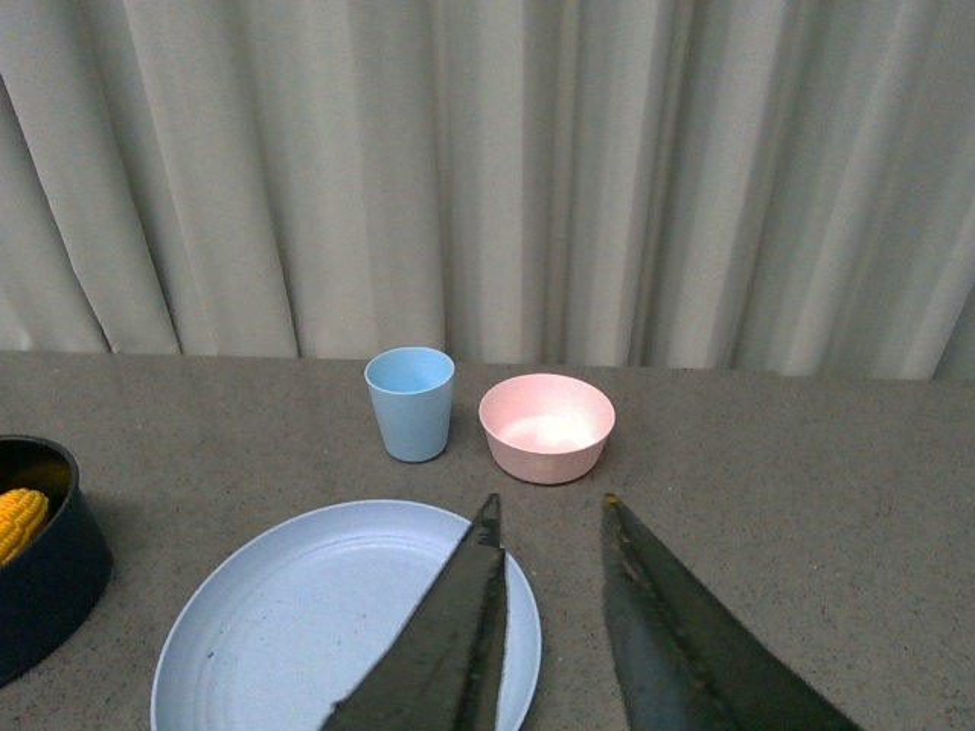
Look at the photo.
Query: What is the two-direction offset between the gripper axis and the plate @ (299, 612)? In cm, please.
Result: left by 13.5, down by 27.3
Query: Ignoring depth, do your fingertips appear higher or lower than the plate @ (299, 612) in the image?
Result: higher
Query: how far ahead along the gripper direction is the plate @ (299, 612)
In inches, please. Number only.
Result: 7.6
